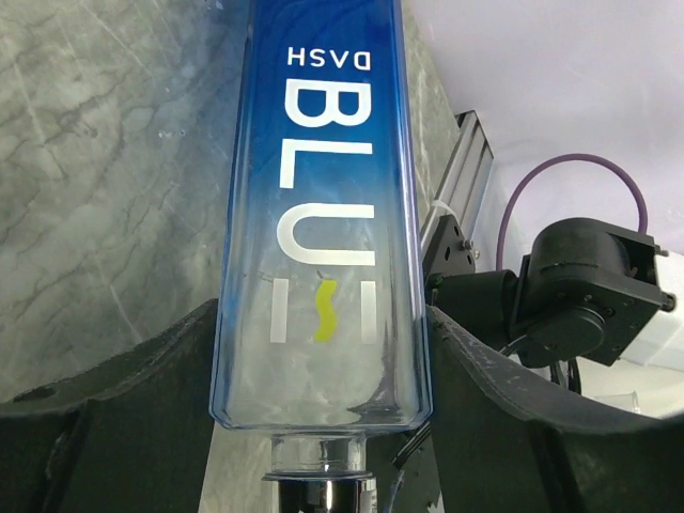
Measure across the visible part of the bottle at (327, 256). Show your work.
Actual span: about 5.8 cm
Opposite edges: (224, 256), (418, 256)
Span in pixels = 418 - 224 = 194 px
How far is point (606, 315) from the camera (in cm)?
27.1
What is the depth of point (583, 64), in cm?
47.7
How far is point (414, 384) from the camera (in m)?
0.123
